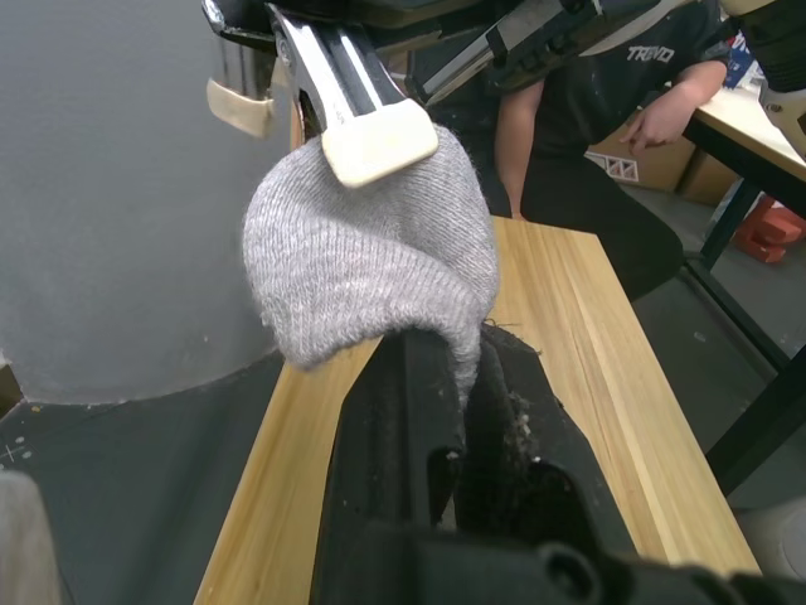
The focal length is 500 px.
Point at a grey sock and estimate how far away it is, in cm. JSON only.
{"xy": [350, 265], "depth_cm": 7.8}
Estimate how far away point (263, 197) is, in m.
0.087
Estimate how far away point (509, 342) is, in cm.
8.0
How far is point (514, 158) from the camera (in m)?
0.909
